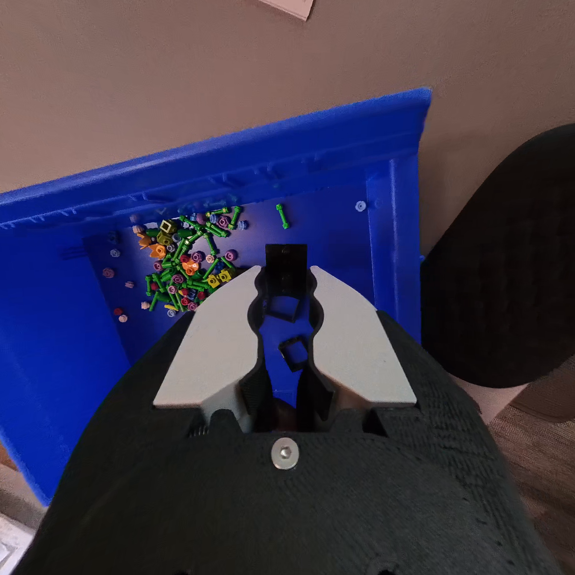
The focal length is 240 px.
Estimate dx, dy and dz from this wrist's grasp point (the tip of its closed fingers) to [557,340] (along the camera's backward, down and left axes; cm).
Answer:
(-3.4, 4.8, -19.9)

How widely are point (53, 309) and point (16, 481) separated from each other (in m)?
0.287

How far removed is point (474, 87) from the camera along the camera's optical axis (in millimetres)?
156

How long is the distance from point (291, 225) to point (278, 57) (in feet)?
0.371

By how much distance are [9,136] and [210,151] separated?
254 millimetres

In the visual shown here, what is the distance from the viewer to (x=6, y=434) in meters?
0.170

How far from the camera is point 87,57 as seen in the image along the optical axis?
18.4 centimetres

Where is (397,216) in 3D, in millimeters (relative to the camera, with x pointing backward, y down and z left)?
(-140, -41, -64)

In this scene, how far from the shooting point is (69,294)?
214 millimetres

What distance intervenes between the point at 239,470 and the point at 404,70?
0.748 ft

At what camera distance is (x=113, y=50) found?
180 millimetres

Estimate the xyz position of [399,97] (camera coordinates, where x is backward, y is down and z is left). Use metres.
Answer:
(-0.081, -0.064, -0.038)

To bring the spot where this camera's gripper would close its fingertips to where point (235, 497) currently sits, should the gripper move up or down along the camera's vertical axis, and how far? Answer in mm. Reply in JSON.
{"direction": "down", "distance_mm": 47}

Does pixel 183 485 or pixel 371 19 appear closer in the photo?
pixel 183 485

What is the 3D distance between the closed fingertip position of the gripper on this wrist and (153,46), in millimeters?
194

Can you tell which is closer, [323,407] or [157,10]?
[323,407]

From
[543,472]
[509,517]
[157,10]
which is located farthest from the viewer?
[543,472]

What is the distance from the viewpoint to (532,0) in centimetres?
14.1

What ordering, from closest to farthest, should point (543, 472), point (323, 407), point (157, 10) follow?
point (323, 407) → point (157, 10) → point (543, 472)

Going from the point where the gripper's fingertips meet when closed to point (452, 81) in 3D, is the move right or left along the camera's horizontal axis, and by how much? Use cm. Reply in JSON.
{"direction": "right", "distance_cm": 10.8}

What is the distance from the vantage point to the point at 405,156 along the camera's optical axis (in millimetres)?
130

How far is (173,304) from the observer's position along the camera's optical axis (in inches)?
9.19

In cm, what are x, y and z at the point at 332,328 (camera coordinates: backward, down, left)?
(-8.6, 1.5, -1.6)

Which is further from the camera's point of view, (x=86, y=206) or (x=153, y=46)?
(x=153, y=46)

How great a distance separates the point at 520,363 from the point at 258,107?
277mm

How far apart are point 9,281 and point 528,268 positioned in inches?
14.64

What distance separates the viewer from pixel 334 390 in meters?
0.067
